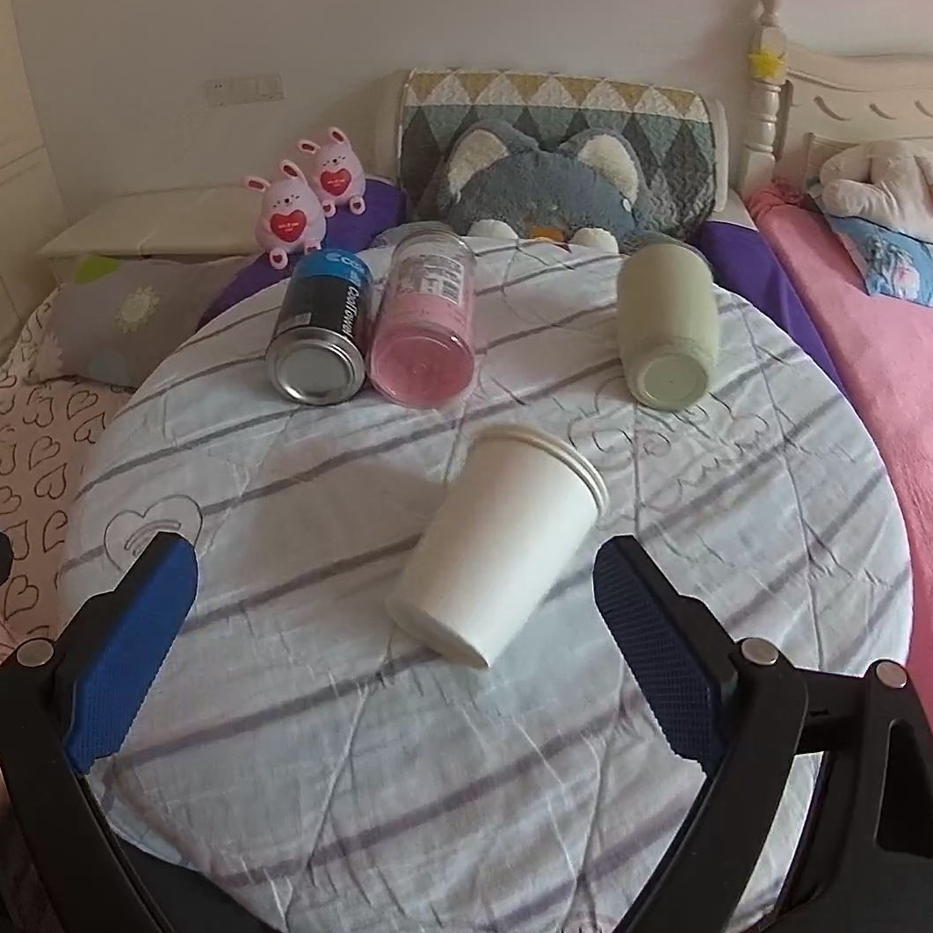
Operator: If one person said the pink bottle at pixel (424, 321) is left of the pale green tumbler and another said the pale green tumbler is left of the pink bottle at pixel (424, 321), which claim would be wrong, the first claim or the second claim?
Robot: The second claim.
Operator: If this photo were rotated 90 degrees counterclockwise, would the pale green tumbler be above or below the pink bottle at pixel (424, 321)?
Robot: Above.
